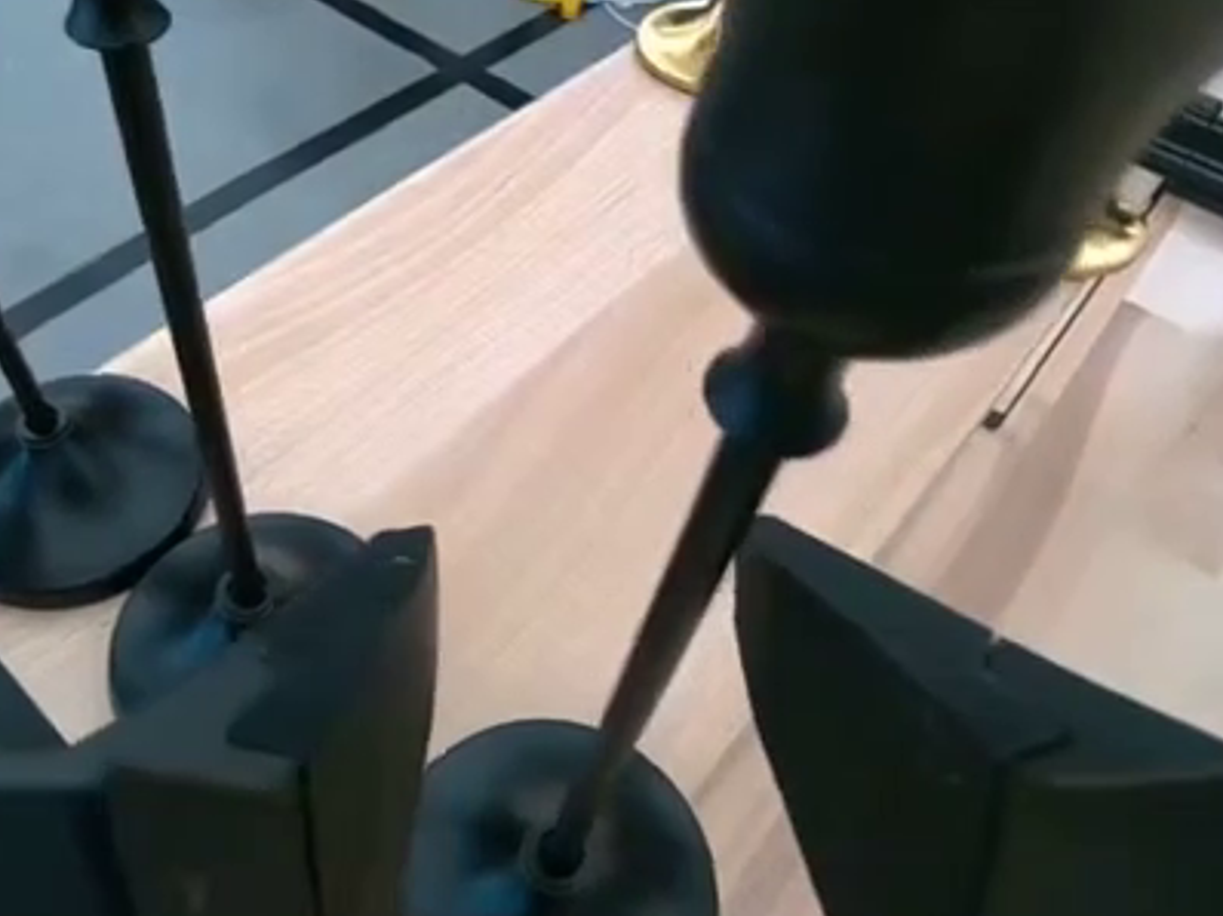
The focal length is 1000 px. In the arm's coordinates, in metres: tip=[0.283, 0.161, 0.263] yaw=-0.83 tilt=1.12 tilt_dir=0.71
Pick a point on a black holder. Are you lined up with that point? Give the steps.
Black holder: at (861, 170)
Going straight down, the gripper lands at: (541, 808)
Error right in the picture ≈ 0.009 m
Error up in the picture ≈ -0.011 m (measured in the arm's xy plane; from this camera angle, the point appears above the landing spot)
Picture right, in the arm's axes = (cos(yaw), sin(yaw)) = (cos(-0.83), sin(-0.83)) = (0.675, -0.738)
Picture up, in the arm's axes = (-sin(yaw), cos(yaw)) = (0.738, 0.675)
Move = error right · picture right + error up · picture up = 0.009 · (0.675, -0.738) + (-0.011) · (0.738, 0.675) = (-0.002, -0.014) m
Goal = tip + move = (0.283, 0.161) + (-0.002, -0.014) = (0.281, 0.147) m
Distance to move = √((-0.002)² + (-0.014)²) = 0.014 m
Lined up (within 0.02 m)? 0.014 < 0.02, so yes
